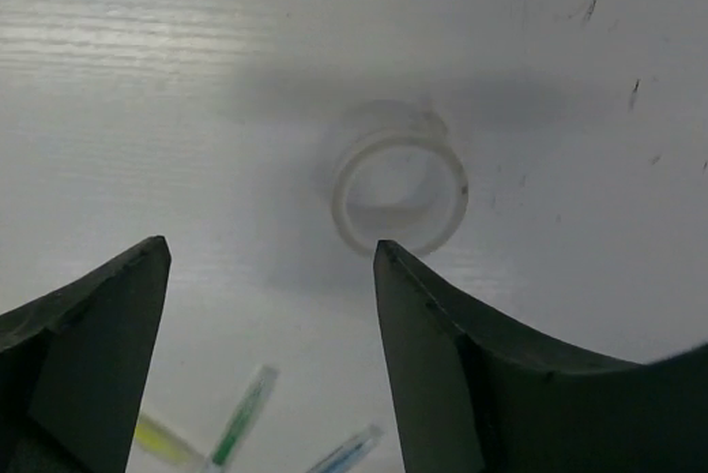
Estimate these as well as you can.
What's the lateral misalignment of the pen at (354, 449) relative to the jaws? Right by 3.7 cm.
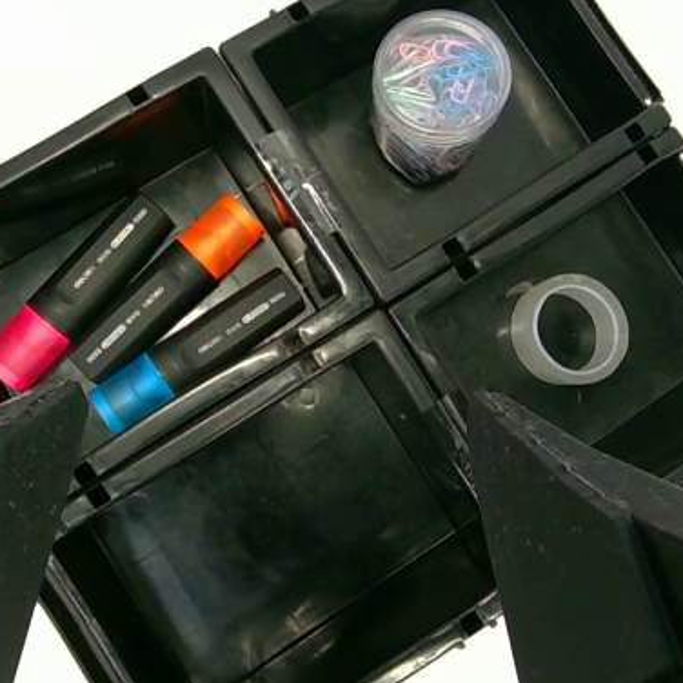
What's the lateral misalignment of the black organiser tray at (269, 553) relative to the jaws? Left by 0.8 cm.
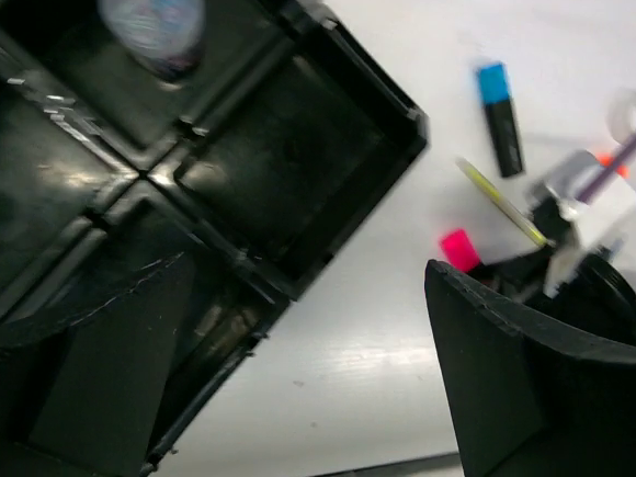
What's the lateral misalignment of the black organiser tray at (249, 169) relative to the jaws? Left by 5.3 cm.
